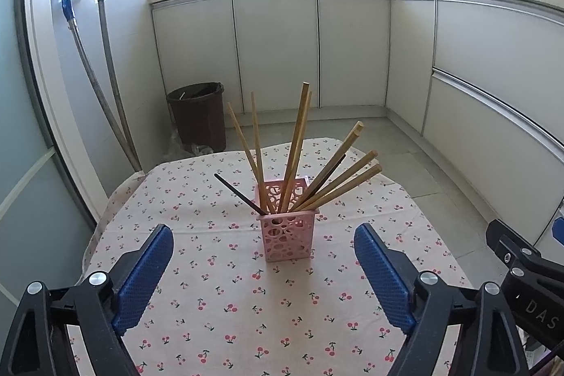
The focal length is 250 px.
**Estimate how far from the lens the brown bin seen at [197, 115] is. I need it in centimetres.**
about 99.5 centimeters

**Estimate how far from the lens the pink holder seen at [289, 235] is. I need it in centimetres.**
about 31.7 centimeters

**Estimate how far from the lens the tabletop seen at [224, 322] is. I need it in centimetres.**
about 27.0 centimeters

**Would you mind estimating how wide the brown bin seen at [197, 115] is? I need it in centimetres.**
about 22.1 centimeters

